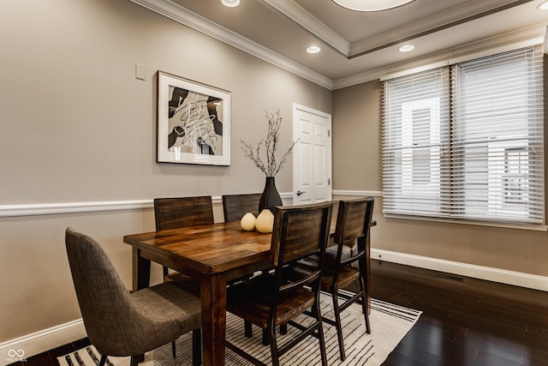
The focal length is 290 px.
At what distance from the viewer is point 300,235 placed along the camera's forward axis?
1.45 meters

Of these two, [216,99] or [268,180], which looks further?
[216,99]

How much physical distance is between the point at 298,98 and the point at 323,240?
2809 millimetres

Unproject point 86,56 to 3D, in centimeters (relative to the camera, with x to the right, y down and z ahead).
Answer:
(-136, -92, 208)

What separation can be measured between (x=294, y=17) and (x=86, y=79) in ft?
6.32

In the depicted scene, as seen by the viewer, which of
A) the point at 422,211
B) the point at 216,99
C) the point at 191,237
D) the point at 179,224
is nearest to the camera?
the point at 191,237

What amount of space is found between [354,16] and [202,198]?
95.1 inches

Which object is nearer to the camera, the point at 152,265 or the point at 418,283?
the point at 152,265

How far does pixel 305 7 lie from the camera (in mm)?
2826

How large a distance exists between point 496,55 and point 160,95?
3.53m

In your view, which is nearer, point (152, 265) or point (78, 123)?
point (78, 123)

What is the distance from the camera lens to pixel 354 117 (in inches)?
171

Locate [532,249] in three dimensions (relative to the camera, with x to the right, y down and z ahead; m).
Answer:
(2.66, 0.69, 2.97)

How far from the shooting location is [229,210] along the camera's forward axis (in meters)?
2.54

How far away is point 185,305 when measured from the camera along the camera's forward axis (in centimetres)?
143

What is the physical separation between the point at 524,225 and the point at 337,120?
2.63 m

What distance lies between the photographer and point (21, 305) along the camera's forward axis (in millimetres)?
1825

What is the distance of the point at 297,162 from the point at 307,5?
1.85 meters

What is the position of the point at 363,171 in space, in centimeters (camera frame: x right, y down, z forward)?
(131, -18, 423)

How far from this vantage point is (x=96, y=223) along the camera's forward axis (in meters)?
2.14

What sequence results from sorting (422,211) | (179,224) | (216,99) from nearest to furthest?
(179,224) → (216,99) → (422,211)

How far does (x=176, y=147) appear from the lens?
2584 mm

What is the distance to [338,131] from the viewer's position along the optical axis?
4.51 m
